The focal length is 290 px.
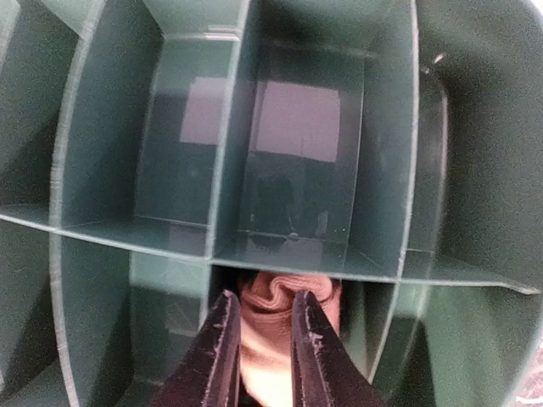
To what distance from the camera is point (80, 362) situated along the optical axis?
0.325 feet

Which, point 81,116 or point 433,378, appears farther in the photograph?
point 433,378

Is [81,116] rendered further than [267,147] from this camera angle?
No

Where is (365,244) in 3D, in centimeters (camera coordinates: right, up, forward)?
(4.5, -1.8, 12.1)

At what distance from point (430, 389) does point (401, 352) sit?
0.033m

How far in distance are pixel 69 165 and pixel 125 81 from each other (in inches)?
2.11

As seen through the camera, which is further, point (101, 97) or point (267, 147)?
point (267, 147)

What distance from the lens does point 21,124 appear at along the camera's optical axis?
0.111m

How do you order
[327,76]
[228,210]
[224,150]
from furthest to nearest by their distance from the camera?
[327,76] > [228,210] > [224,150]

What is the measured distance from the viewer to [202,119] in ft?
0.491

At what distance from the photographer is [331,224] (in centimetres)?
14.9

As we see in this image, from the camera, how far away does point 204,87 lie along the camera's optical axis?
0.149m

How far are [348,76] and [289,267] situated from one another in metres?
0.114

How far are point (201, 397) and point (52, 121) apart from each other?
0.550 ft

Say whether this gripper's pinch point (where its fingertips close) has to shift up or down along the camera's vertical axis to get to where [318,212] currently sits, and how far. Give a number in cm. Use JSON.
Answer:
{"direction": "up", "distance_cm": 2.6}

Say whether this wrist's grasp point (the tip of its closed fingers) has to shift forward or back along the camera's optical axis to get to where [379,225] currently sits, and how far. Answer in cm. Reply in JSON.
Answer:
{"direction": "forward", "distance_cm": 2.6}

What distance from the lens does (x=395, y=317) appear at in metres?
0.149

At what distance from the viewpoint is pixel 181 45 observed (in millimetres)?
149

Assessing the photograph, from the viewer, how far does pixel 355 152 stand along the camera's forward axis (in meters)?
0.147

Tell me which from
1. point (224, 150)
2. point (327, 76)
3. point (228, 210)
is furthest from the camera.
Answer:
point (327, 76)

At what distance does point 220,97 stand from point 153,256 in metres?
0.095

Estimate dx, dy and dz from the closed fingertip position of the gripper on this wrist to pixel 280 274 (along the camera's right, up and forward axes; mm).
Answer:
(5, 6, 15)

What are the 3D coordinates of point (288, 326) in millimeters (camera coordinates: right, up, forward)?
(9, -41, 93)

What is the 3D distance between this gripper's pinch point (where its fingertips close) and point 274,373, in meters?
0.032

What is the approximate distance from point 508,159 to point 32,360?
27.7 cm

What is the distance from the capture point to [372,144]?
0.124 m

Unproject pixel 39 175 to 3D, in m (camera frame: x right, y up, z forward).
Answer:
(-0.127, 0.016, 0.131)
